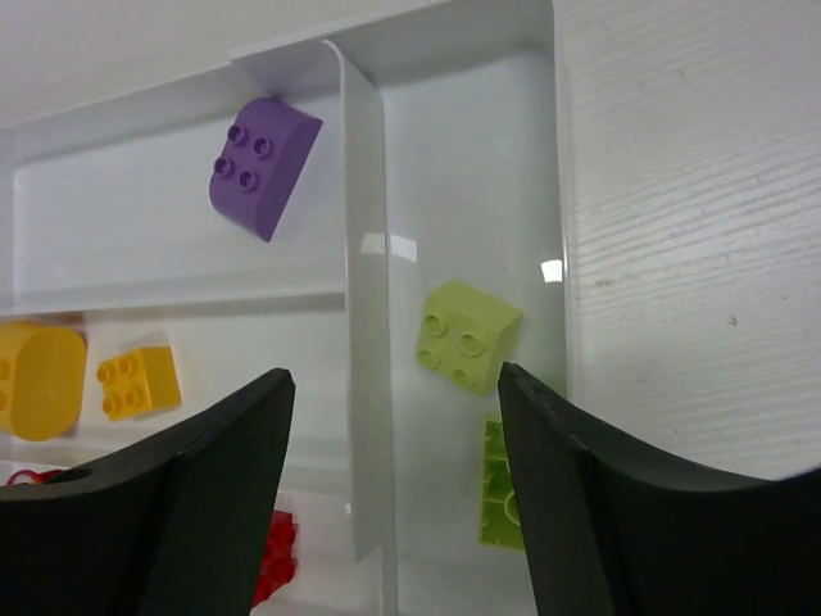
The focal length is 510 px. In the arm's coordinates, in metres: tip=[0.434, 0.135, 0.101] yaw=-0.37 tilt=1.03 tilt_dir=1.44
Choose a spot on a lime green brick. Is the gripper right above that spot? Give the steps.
Lime green brick: at (468, 333)
Spot straight below the gripper: (447, 374)
Gap right in the image ≈ 0.009 m
Gap up in the image ≈ 0.015 m
Image right, in the arm's axes = (cos(yaw), sin(yaw)) = (cos(-0.37), sin(-0.37)) = (0.932, -0.362)
Image up, in the arm's axes = (-sin(yaw), cos(yaw)) = (0.362, 0.932)
Move = gap right × image right + gap up × image up = 0.009 × (0.932, -0.362) + 0.015 × (0.362, 0.932) = (0.014, 0.011) m
New position = tip + move = (0.434, 0.135) + (0.014, 0.011) = (0.448, 0.146) m
Length of the move = √(0.014² + 0.011²) = 0.018 m
Lined up (within 0.02 m)? 0.018 < 0.02, so yes
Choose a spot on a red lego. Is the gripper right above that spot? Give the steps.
Red lego: at (277, 570)
Spot straight below the gripper: (447, 374)
Gap right in the image ≈ -0.083 m
Gap up in the image ≈ -0.086 m
Image right, in the arm's axes = (cos(yaw), sin(yaw)) = (cos(-0.37), sin(-0.37)) = (0.932, -0.362)
Image up, in the arm's axes = (-sin(yaw), cos(yaw)) = (0.362, 0.932)
Move = gap right × image right + gap up × image up = -0.083 × (0.932, -0.362) + (-0.086) × (0.362, 0.932) = (-0.108, -0.050) m
New position = tip + move = (0.434, 0.135) + (-0.108, -0.050) = (0.326, 0.085) m
Length of the move = √((-0.108)² + (-0.050)²) = 0.119 m
Lined up (within 0.02 m)? 0.119 ≥ 0.02, so no
